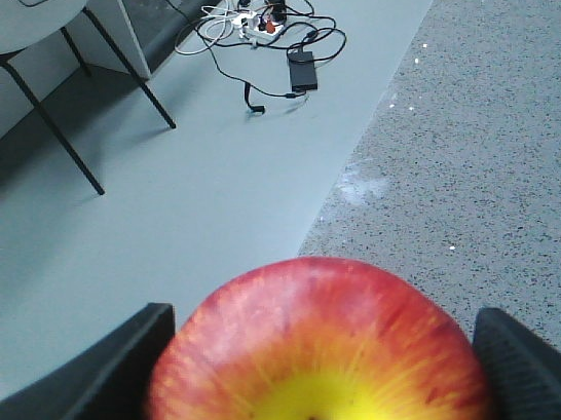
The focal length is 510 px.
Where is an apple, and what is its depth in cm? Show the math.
Position in the image: (315, 368)
Edge pixels: (154, 367), (481, 367)
Apparent size = 481 − 154 = 327 px
True size ≈ 6.3 cm
Distance from the camera = focal length × true size / apparent size = 510 × 6.3 / 327 = 9.8 cm
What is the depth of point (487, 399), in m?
0.095
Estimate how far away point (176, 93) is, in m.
1.923
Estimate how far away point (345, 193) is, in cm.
50.5
